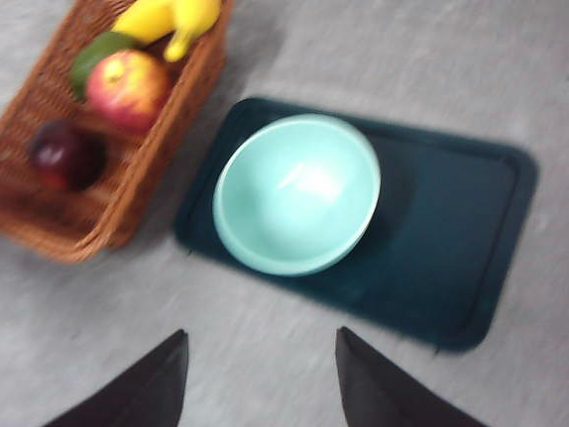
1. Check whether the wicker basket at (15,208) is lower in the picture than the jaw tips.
No.
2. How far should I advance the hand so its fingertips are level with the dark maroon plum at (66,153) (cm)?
30 centimeters from the fingertips.
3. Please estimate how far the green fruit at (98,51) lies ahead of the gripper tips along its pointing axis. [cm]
Approx. 36 centimeters.
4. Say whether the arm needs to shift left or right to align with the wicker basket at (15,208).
For the wicker basket at (15,208), it's left.
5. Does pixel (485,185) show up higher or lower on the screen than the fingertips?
In the photo, pixel (485,185) appears higher than the fingertips.
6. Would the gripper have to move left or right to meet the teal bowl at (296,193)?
I'd say right.
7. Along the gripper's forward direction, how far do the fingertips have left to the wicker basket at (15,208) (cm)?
Roughly 32 centimeters.
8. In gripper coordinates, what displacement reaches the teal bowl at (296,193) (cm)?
Measured from the fingertips in the gripper's own frame, the teal bowl at (296,193) lies 3 centimeters right, 3 centimeters down and 26 centimeters forward.
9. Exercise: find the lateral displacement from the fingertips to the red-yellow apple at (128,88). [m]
Probably 0.11 meters left.
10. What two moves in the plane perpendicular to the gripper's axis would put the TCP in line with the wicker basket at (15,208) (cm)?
It's 24 centimeters left and 6 centimeters down in the gripper's frame.
